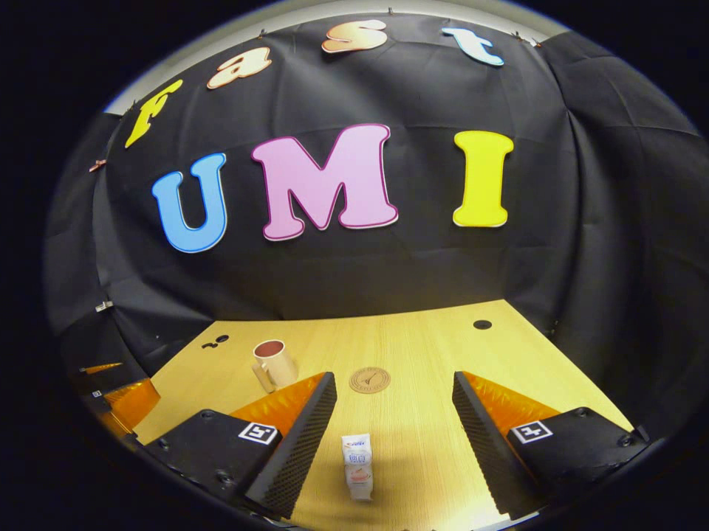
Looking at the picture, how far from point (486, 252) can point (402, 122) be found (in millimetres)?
424

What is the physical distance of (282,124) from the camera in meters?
0.469

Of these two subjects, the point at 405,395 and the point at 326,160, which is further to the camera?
the point at 326,160

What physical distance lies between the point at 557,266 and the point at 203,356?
3.377 feet

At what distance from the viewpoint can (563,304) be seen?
0.558m

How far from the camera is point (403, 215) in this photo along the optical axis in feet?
1.762

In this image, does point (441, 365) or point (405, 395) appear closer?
point (405, 395)

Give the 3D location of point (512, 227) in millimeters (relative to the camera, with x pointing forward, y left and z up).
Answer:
(513, -405, 118)

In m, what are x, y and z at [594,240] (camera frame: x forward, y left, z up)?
(0.433, -0.707, 0.098)

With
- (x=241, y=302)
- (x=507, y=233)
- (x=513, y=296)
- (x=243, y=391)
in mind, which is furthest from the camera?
(x=241, y=302)

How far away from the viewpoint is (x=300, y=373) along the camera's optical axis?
40.6cm

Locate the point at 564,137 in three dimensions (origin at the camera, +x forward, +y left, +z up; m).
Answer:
(0.338, -0.517, 0.395)

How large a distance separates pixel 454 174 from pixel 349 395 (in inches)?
22.32

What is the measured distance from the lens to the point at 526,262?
544 millimetres

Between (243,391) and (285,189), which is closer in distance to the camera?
(243,391)

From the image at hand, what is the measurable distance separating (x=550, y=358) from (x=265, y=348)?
21.43 inches

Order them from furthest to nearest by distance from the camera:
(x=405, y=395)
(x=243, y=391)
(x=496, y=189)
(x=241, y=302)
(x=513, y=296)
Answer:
(x=241, y=302), (x=513, y=296), (x=496, y=189), (x=243, y=391), (x=405, y=395)

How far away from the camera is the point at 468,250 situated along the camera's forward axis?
55.1 cm

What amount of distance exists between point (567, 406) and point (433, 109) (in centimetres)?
72.3

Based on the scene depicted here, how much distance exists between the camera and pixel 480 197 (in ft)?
1.617

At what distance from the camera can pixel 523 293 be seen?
1.918ft

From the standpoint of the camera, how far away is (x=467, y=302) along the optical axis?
0.609 m

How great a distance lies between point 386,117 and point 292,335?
608mm
